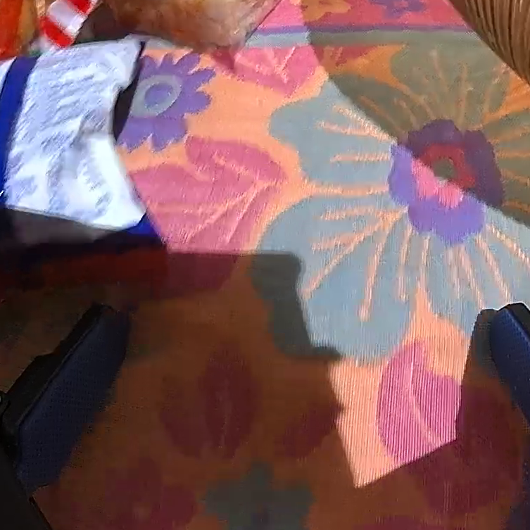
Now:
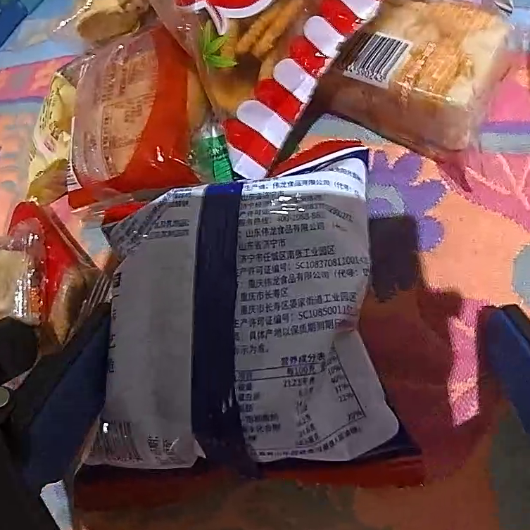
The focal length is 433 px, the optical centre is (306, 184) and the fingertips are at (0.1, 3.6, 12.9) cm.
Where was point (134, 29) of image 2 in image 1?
out of view
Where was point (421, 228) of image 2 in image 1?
[193, 100]
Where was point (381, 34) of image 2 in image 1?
out of view
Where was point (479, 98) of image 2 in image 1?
[244, 1]
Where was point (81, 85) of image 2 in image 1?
out of view
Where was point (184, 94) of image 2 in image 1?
[19, 11]
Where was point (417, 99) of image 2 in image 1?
[189, 0]
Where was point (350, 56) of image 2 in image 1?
out of view
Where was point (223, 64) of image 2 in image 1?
out of view
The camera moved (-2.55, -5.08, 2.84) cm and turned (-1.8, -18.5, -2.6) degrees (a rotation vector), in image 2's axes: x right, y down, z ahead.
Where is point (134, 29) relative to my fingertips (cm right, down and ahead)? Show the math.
Match in image 1: out of view, so can't triangulate
Depth ~ 19.0 cm
Right of the camera ~ -8.4 cm
Down from the camera ~ -7.6 cm
From the fingertips = (right, down, depth) - fingertips = (-8.4, -7.6, 19.0) - (0.1, 3.6, 12.9) = (-8.5, -11.2, 6.1) cm
Would closing now pinch that exact spot? no
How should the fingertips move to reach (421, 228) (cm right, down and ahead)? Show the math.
Match in image 1: (193, 100)
Lens distortion: small
With the camera's turn undone = (193, 100) rotated by (1.8, 18.5, 2.6) degrees = (339, 87)
Shift in y = 87 - 228 = -141 px
Pixels from centre = 87 - 184 = -97 px
Depth = (focal length * move down - pixels from centre * move ahead) / shift = (433 * (-5.08) - (-97) * 2.84) / (-141) = (-2199.64 - (-275.48)) / (-141) = -1924.16 / (-141) = 13.6 cm
Right of the camera ~ 3.8 cm
Down from the camera ~ 1.4 cm
From the fingertips = (right, down, depth) - fingertips = (3.8, 1.4, 13.6) - (0.1, 3.6, 12.9) = (3.7, -2.2, 0.7) cm
Would closing now pinch that exact spot? no
